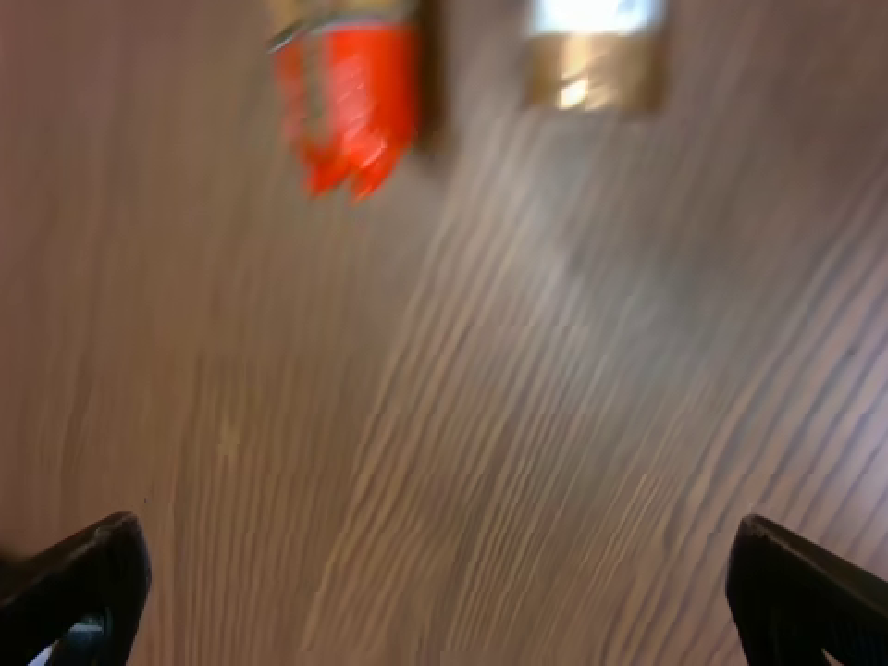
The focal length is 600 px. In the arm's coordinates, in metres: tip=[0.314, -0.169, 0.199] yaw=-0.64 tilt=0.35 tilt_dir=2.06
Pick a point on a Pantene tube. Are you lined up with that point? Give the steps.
Pantene tube: pixel (594, 37)
Where the gripper would land: (574, 288)
Offset right in the image ≈ 0.002 m
Offset up in the image ≈ 0.109 m
Image right, in the arm's axes = (cos(yaw), sin(yaw)) = (cos(-0.64), sin(-0.64)) = (0.802, -0.597)
Image up, in the arm's axes = (-sin(yaw), cos(yaw)) = (0.597, 0.802)
Move = offset right · image right + offset up · image up = 0.002 · (0.802, -0.597) + 0.109 · (0.597, 0.802) = (0.067, 0.086) m
Goal = tip + move = (0.314, -0.169) + (0.067, 0.086) = (0.381, -0.083) m
Length of the move = √(0.067² + 0.086²) = 0.109 m
Lined up (within 0.02 m)? 0.109 ≥ 0.02, so no
